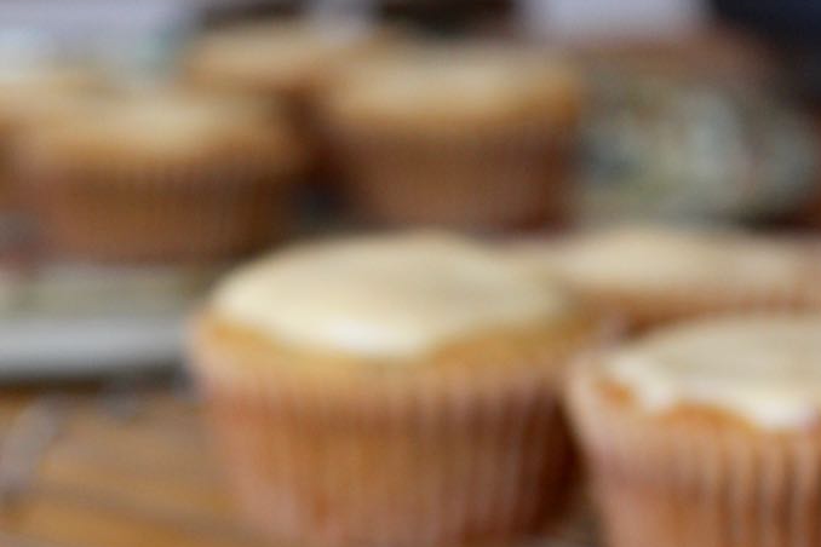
How far back from the lens is the blurred background muffin seen at column 390, row 392? In centimeters, please. Just the number. 54.1
open gripper how much for the blurred background muffin seen at column 390, row 392? In centimeters, please. Just the number. 6.3
